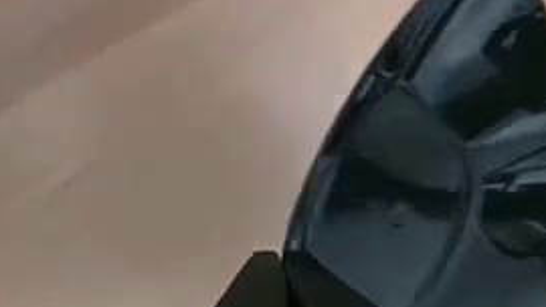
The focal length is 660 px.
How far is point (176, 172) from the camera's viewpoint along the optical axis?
169mm

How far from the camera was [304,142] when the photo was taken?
0.188m

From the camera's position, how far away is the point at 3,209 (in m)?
0.147

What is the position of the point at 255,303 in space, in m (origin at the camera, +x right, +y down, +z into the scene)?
(-0.002, 0.019, 0.083)

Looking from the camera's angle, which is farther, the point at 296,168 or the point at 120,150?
the point at 296,168

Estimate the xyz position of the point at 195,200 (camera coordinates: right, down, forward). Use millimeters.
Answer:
(-21, 13, 172)

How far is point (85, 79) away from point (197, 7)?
3.6 centimetres

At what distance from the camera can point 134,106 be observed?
163 mm

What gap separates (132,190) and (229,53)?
0.148 ft

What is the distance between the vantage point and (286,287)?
0.293 ft

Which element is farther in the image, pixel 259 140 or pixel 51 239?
pixel 259 140

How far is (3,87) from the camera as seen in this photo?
0.483ft

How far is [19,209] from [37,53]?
37 millimetres

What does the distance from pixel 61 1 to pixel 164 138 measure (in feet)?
0.137

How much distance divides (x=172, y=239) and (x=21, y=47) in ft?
0.198

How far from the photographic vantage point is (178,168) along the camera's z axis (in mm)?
169

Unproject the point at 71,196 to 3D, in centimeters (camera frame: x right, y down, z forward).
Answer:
(-4.9, 1.1, 15.5)

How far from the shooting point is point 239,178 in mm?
178

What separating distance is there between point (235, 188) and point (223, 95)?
2.5cm

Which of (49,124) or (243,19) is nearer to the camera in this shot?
(49,124)

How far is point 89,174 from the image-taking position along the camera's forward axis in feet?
0.517
